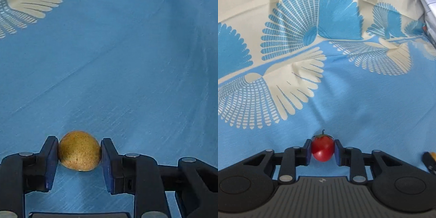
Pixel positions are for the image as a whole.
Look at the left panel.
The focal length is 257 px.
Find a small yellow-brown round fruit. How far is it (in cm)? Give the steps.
Location: (79, 151)
Edge pixels: (79, 130), (79, 171)
Span in the image = 171 - 130 = 41 px
Actual span ≈ 2.2 cm
Distance = focal length * actual span / span in the image = 257 * 2.2 / 41 = 13.8 cm
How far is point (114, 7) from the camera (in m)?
0.298
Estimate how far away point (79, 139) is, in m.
0.130
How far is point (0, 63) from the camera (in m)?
0.246
